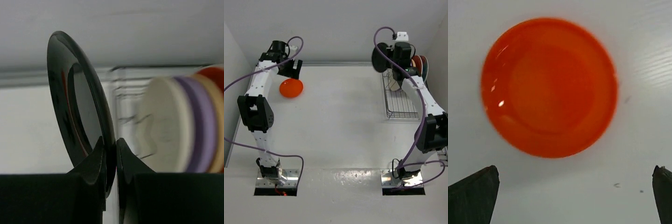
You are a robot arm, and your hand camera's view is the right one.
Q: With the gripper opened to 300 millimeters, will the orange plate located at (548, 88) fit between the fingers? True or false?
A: true
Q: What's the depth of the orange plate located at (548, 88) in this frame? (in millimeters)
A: 300
